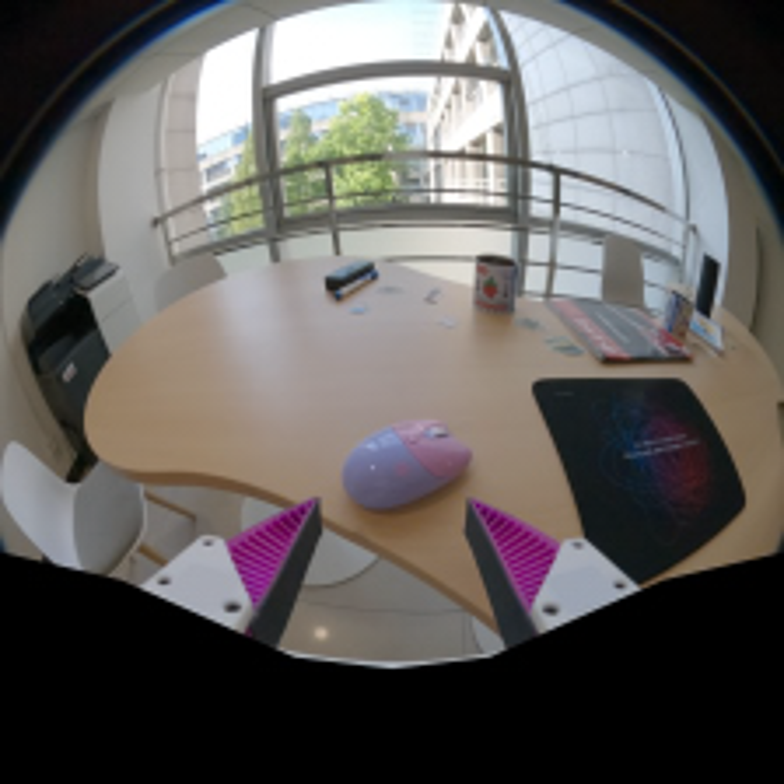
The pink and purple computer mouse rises 0.036 m from the table.
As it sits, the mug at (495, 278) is 0.081 m tall.
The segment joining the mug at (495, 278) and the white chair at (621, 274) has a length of 1.319 m.
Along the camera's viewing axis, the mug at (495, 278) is 0.432 m out.
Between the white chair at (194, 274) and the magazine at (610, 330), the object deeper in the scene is the white chair.
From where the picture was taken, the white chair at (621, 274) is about 1.152 m away.
